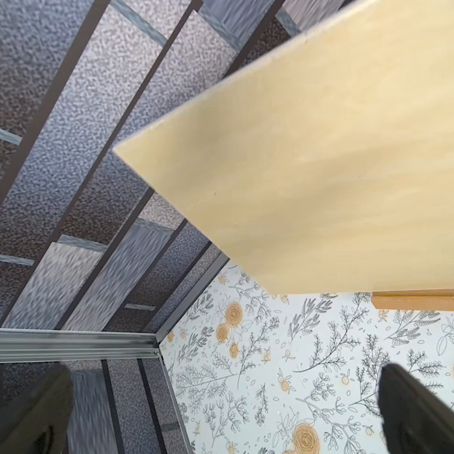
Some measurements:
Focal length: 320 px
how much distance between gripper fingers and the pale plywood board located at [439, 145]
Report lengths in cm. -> around 16.3cm
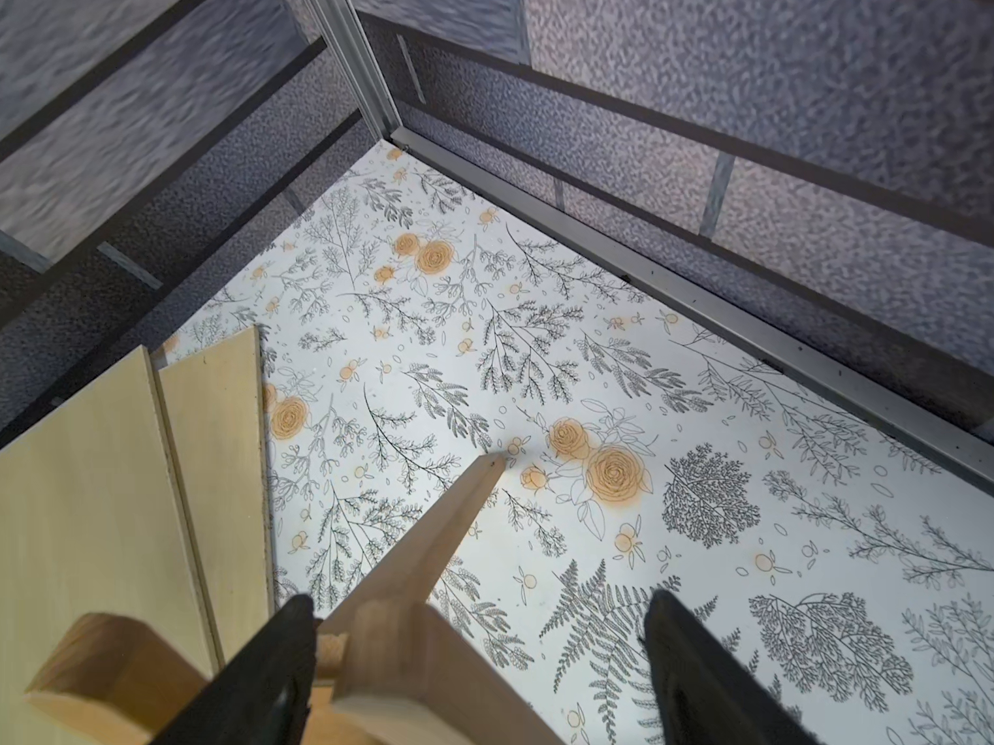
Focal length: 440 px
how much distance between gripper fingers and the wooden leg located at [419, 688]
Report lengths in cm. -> around 2.4cm
